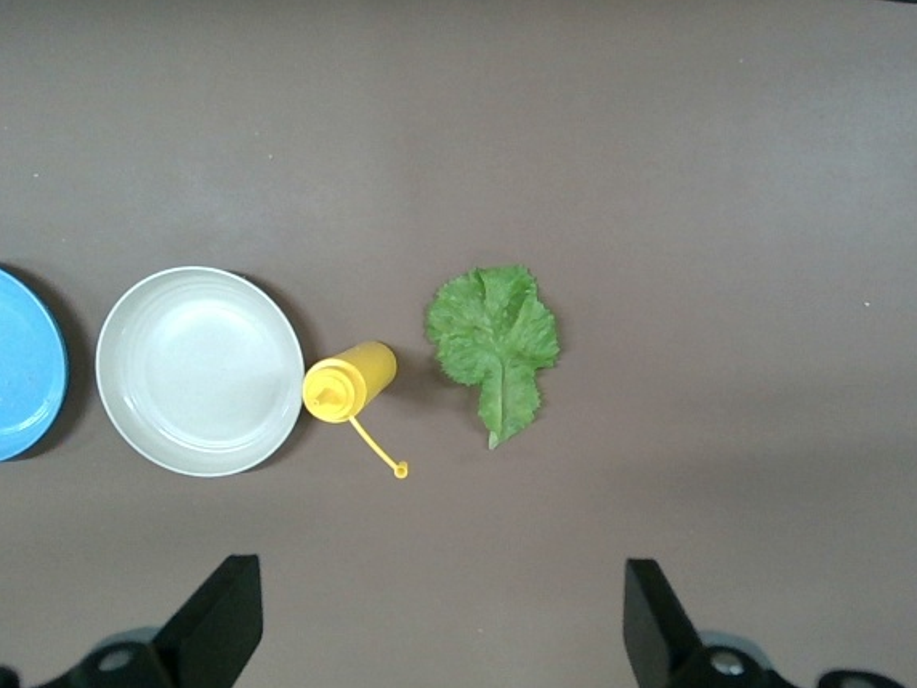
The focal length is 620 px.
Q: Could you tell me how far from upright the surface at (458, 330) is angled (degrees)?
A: 78°.
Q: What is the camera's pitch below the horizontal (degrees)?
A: 82°.
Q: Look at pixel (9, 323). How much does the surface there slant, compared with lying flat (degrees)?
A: 3°.
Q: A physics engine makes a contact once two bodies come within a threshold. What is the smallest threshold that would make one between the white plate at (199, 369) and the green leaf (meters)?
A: 0.119 meters.
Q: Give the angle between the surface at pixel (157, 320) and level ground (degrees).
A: 15°.
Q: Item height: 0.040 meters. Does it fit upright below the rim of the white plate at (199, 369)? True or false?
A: False.
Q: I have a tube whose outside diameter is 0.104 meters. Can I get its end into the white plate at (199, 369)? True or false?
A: True.
